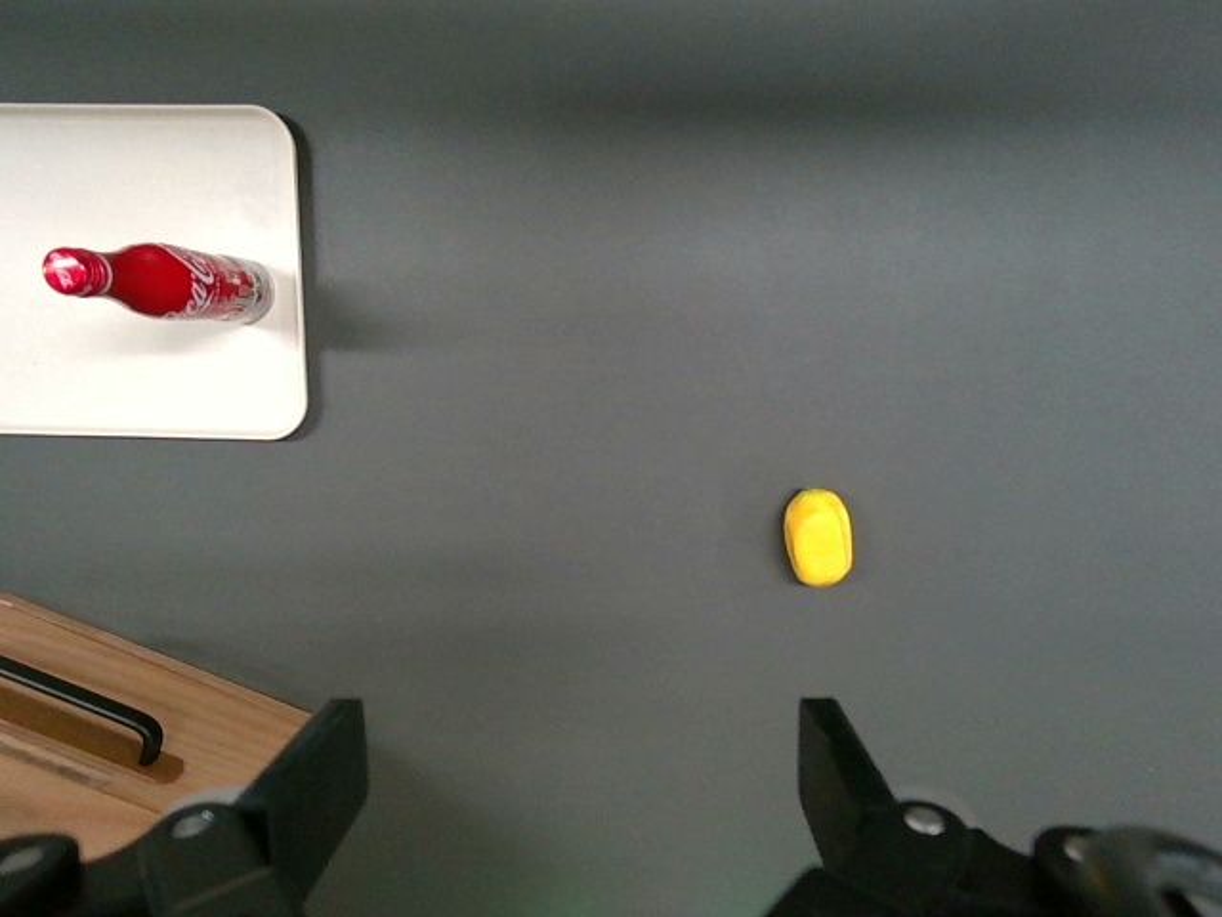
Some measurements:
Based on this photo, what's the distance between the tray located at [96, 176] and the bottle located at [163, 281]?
206 millimetres.
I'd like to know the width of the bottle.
47 millimetres.
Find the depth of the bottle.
482 millimetres.
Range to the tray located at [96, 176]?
597 millimetres.
